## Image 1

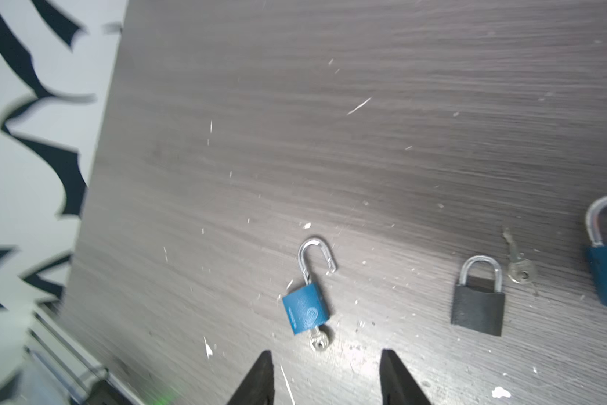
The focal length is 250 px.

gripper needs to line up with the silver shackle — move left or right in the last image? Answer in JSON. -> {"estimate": "right"}
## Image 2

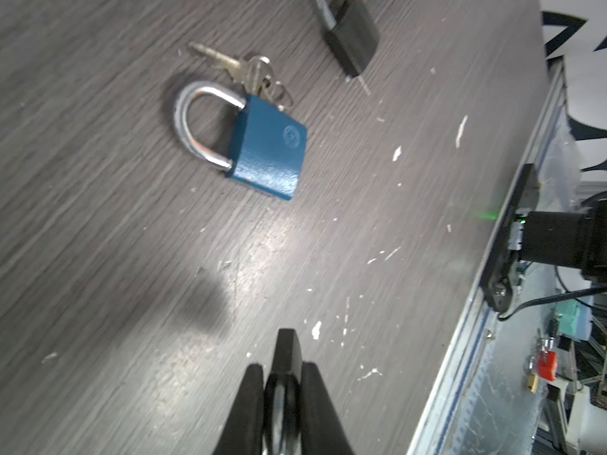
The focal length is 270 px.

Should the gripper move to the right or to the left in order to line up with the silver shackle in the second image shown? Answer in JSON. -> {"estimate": "left"}
